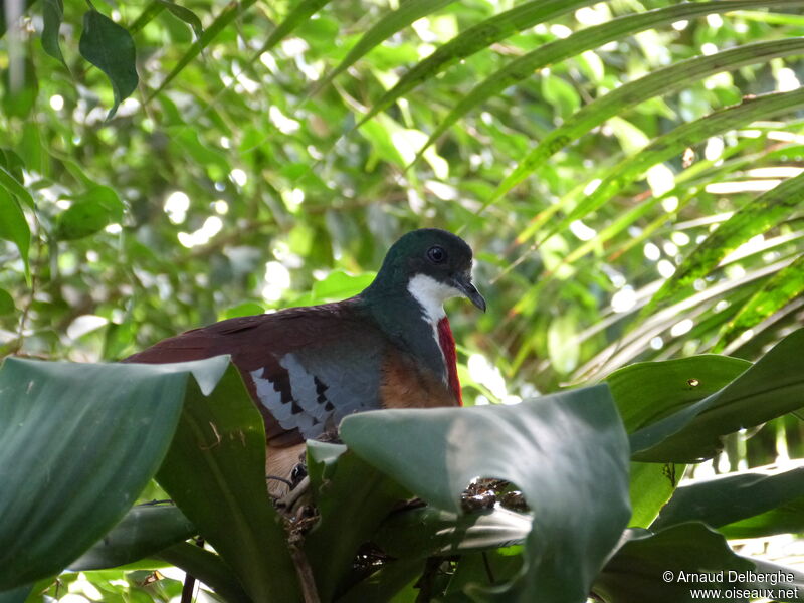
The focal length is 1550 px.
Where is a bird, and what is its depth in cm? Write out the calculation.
Pixel: (346, 349)
Opposite edges: (123, 361), (478, 291)
Size in the image = sqrt((478 - 123)^2 + (361 - 291)^2) = 362 px
Physical size ≈ 16.5 cm
Depth = focal length * physical size / size in the image = 1550 * 16.5 / 362 = 70.6 cm
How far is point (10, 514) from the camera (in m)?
0.404
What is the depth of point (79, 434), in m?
0.412
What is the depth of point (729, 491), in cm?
49.3
